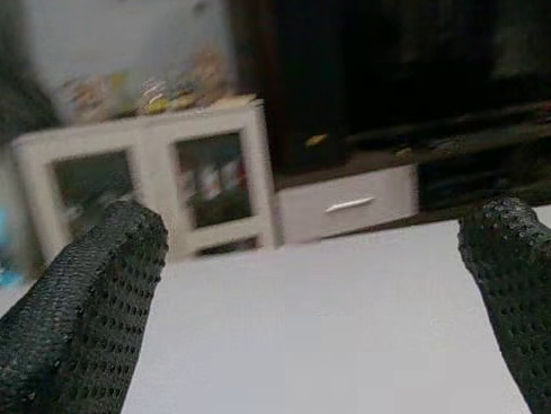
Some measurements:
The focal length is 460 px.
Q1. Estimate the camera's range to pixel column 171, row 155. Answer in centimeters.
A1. 123.0 cm.

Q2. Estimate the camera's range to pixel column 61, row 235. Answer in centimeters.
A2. 119.8 cm.

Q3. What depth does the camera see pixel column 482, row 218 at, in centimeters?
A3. 9.5 cm.

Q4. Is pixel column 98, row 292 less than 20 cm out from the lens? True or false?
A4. True.

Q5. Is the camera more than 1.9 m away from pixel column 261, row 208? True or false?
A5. False.

